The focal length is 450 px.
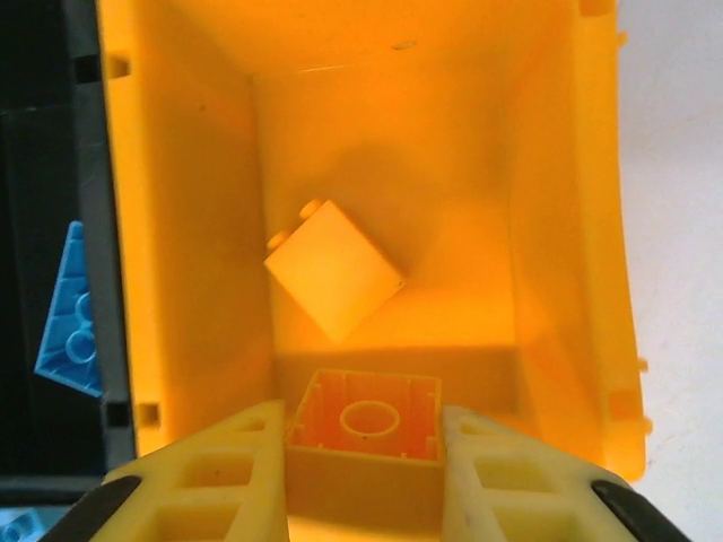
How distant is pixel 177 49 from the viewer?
4.96 inches

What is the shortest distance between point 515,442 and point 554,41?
93mm

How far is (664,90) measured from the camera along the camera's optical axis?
16.2cm

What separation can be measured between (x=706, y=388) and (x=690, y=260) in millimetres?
49

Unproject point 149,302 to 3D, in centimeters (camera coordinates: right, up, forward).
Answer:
(-5.2, -0.8, 11.0)

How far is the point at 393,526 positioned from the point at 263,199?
0.456 ft

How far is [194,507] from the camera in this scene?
5.8cm

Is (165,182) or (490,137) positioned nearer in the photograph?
(165,182)

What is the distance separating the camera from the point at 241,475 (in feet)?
0.244

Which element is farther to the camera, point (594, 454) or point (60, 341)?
point (60, 341)

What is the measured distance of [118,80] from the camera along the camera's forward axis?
109 millimetres

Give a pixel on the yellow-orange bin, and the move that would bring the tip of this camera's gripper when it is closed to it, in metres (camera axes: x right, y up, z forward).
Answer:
(565, 226), offset (0.050, 0.045, 0.016)

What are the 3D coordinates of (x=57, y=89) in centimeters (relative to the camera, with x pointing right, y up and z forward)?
(-12.4, 7.5, 18.1)

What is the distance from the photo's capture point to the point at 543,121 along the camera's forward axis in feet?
0.395

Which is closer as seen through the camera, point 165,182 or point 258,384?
point 165,182

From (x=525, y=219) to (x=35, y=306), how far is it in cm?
21.4

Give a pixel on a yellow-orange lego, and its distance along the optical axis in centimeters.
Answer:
(364,428), 8.9 centimeters

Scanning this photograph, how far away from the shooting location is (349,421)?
8.9cm

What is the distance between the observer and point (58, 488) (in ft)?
0.524
